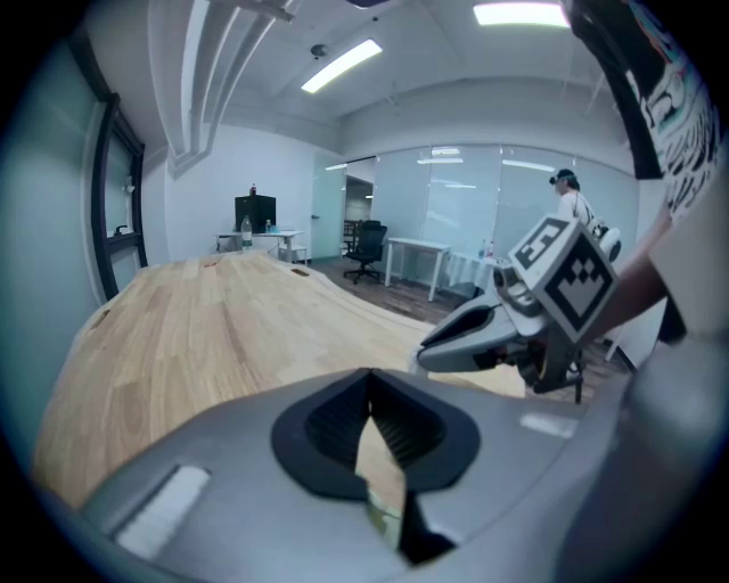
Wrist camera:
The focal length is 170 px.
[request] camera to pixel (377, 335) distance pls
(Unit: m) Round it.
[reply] approximately 0.3 metres
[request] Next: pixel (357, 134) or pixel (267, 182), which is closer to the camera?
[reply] pixel (267, 182)
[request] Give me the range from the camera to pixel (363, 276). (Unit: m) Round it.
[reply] approximately 3.3 metres
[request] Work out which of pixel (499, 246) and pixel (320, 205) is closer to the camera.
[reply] pixel (499, 246)
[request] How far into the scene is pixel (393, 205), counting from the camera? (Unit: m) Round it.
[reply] approximately 3.2 metres
